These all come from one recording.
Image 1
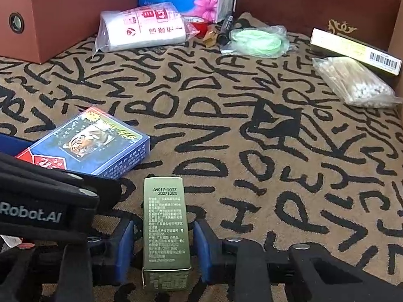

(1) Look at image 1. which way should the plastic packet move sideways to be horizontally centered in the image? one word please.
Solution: Left.
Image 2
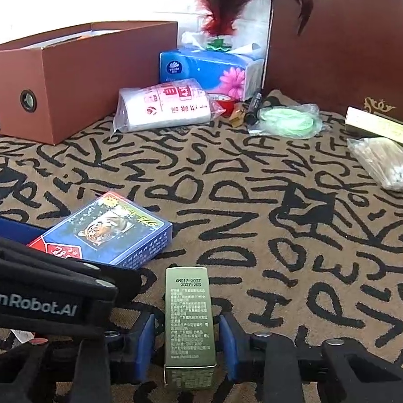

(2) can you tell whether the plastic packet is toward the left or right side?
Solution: Right.
